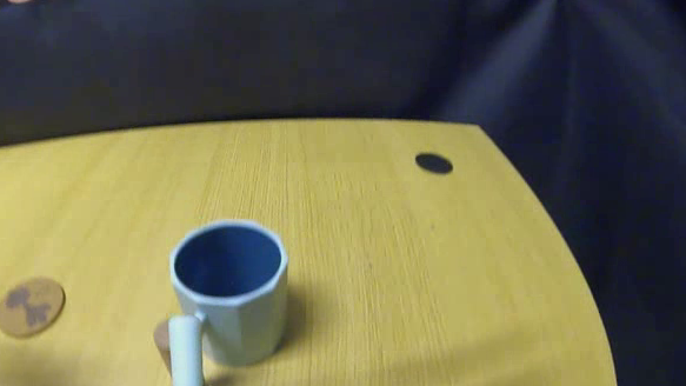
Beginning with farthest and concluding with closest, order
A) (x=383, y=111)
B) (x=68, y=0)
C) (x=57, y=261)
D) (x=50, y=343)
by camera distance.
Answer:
1. (x=383, y=111)
2. (x=68, y=0)
3. (x=57, y=261)
4. (x=50, y=343)

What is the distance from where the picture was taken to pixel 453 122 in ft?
2.36

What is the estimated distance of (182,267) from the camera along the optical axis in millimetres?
229

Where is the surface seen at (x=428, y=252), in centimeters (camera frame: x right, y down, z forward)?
(9.4, 6.6, 39.0)

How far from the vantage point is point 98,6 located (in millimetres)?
434

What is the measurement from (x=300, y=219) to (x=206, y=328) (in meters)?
0.21

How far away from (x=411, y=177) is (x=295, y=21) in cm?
31.1

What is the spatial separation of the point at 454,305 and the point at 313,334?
0.14 meters

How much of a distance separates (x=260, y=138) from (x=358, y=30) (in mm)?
263

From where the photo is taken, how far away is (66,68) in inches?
18.79

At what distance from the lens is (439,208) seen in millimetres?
456

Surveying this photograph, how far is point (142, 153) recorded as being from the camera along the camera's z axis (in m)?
0.52

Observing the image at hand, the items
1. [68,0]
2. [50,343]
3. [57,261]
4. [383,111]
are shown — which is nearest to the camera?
[50,343]

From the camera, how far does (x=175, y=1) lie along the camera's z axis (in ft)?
1.54

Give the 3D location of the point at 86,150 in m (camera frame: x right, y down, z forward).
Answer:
(-0.421, -0.096, 0.525)

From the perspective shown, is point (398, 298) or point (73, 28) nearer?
point (398, 298)

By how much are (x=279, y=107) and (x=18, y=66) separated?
18.60 inches

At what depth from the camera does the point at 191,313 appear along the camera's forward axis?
0.689ft

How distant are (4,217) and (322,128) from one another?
0.52m

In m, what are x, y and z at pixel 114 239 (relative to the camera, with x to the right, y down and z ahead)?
(-0.247, 0.056, 0.354)

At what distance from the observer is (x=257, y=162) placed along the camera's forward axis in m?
0.51

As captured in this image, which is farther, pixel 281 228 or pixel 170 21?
pixel 170 21

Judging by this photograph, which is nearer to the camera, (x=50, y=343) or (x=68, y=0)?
(x=50, y=343)
